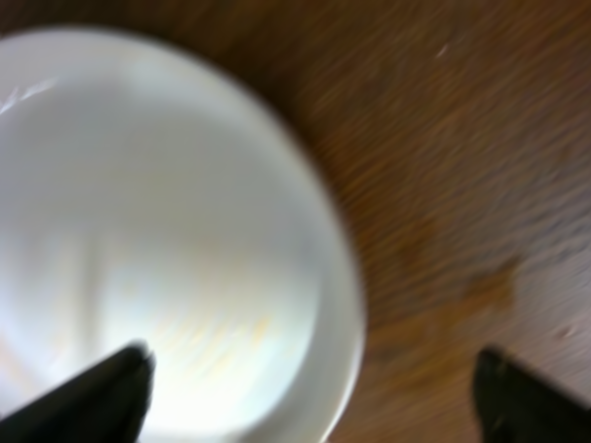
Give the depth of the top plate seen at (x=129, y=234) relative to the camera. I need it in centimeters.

17.3 centimeters

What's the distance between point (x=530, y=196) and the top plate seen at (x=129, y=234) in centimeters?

15.8 centimeters

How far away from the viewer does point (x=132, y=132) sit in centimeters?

16.0 centimeters

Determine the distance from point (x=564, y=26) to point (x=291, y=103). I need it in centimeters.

9.3 centimeters

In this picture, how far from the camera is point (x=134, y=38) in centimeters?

14.0 centimeters

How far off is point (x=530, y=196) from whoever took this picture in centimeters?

13.6 centimeters

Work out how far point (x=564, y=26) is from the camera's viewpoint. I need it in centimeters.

12.4 centimeters

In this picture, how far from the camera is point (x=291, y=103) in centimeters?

14.8 centimeters

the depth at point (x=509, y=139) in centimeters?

13.4 centimeters

